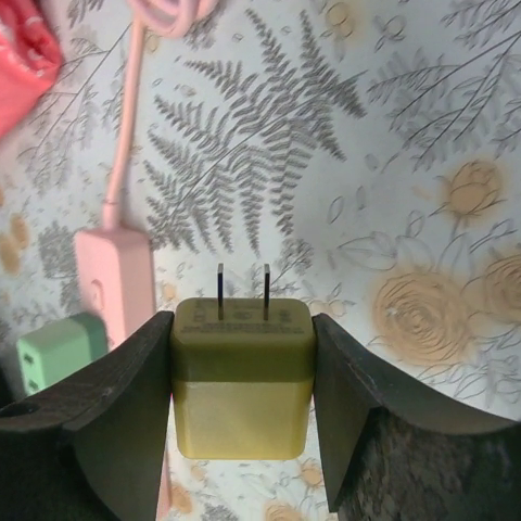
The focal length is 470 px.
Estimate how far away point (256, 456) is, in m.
0.142
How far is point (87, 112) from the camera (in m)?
0.290
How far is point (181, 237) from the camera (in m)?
0.268
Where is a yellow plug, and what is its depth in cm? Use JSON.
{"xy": [243, 339], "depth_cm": 12.7}
